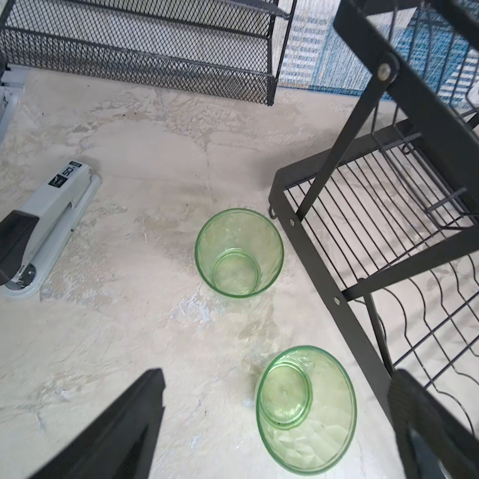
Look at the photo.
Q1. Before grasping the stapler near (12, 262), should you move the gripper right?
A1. no

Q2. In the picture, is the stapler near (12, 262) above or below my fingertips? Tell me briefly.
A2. The stapler near (12, 262) appears above the fingertips in the picture.

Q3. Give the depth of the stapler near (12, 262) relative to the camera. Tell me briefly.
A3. About 250 mm from the camera.

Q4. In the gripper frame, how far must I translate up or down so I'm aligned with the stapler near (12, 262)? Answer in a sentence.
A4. It's 48 mm down in the gripper's frame.

